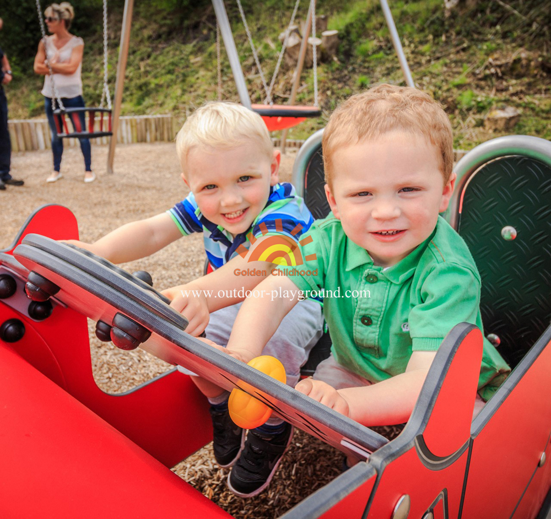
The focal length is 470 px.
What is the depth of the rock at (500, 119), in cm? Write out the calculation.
Opposite edges: (484, 122), (520, 116)
Physical size ~ 40.0 cm
Size in pixels = sqrt((520 - 484)**2 + (122 - 116)**2) = 36 px
Distance from the camera = focal length * physical size / size in pixels = 470 * 40.0 / 36 = 522.2 cm
